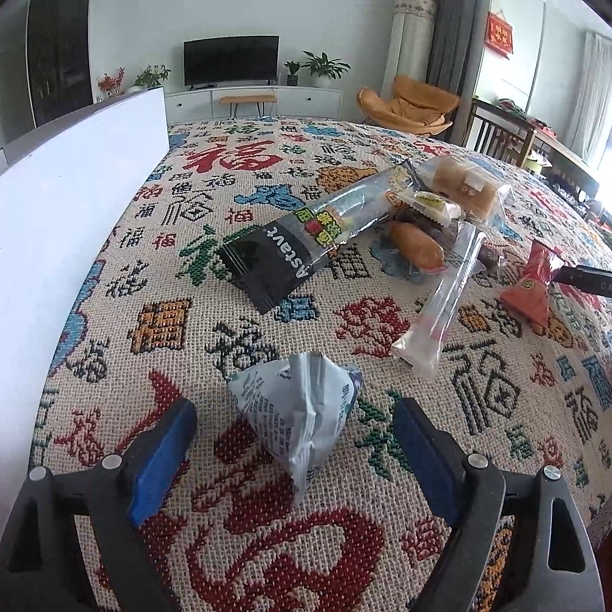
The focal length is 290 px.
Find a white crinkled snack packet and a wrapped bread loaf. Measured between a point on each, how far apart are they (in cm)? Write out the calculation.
White crinkled snack packet: at (301, 410), depth: about 9.2 cm
Wrapped bread loaf: at (466, 189), depth: about 23.8 cm
Offset across the image: about 24.3 cm
Depth offset = 23.8 - 9.2 = 14.6 cm
Distance = sqrt(offset across the image^2 + depth offset^2) = sqrt(24.3^2 + 14.6^2) = 28.3 cm
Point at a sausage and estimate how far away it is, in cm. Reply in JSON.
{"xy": [414, 245], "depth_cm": 17.5}
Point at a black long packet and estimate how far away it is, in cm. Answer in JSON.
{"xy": [308, 243], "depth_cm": 17.3}
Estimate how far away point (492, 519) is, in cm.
4.4
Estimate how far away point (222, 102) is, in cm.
190.4
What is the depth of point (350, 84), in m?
2.055
